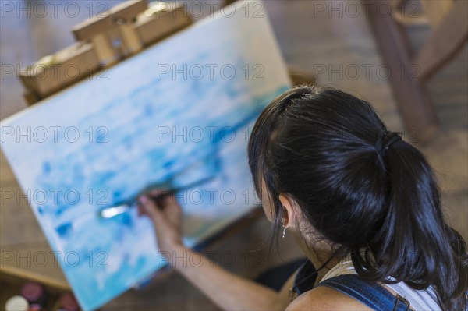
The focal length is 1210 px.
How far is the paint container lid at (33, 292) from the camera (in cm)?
236.0
